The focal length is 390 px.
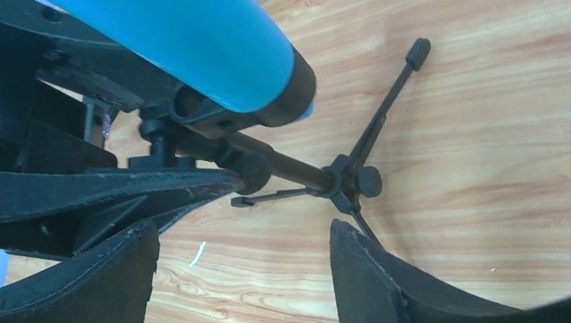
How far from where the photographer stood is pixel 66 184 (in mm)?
132

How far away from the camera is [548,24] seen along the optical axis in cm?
26.1

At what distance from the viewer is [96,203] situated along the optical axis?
145mm

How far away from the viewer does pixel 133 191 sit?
139mm

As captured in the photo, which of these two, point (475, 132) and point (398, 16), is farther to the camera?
point (398, 16)

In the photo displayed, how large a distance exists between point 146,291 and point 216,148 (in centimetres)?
7.0

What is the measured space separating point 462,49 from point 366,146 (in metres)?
0.096

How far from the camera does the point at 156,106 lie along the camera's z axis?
6.16 inches

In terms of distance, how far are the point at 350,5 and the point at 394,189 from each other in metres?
0.173

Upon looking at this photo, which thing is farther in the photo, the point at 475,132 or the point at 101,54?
the point at 475,132

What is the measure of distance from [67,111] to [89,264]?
128mm

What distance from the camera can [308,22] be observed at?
38.1 centimetres

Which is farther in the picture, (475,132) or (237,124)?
(475,132)

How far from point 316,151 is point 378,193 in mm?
82

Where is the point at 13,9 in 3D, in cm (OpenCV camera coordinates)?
(-10.8, -6.1, 14.7)

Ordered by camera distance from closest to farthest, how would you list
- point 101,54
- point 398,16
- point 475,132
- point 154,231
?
point 154,231
point 101,54
point 475,132
point 398,16

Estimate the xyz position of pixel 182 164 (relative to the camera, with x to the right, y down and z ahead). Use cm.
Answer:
(-4.3, 0.1, 15.6)

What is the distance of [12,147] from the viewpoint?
150mm

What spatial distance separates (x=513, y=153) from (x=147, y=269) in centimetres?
23.2

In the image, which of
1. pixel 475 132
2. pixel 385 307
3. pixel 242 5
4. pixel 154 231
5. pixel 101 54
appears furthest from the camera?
pixel 475 132

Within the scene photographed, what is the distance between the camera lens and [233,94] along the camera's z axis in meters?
0.117

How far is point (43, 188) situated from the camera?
0.128 m

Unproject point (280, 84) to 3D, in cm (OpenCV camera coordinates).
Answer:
(-0.2, -2.4, 12.3)
